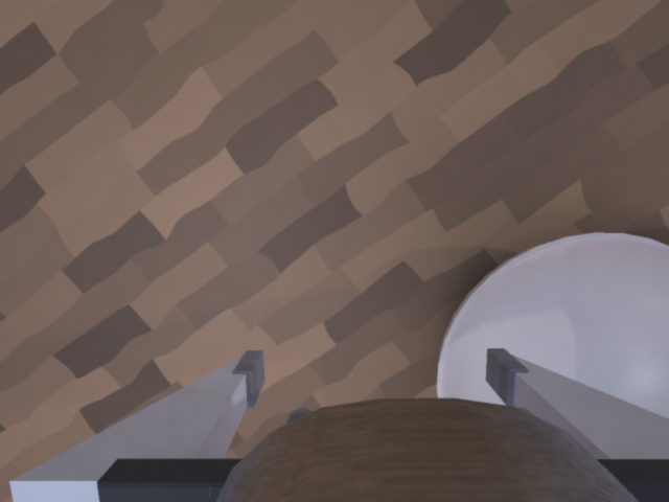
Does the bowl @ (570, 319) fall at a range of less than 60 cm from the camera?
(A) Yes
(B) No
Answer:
A
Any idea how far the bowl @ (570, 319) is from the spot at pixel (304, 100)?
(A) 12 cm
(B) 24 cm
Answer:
B
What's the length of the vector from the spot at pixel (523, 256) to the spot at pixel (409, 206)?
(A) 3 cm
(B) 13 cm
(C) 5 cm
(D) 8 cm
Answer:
D
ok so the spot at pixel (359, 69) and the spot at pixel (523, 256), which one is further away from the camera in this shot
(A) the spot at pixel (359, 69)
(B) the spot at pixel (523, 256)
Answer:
A
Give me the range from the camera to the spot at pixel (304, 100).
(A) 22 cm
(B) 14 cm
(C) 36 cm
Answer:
A
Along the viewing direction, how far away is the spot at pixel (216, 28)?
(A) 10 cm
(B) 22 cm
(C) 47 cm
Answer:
B
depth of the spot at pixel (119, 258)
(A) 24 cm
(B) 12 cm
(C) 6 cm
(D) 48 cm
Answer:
A
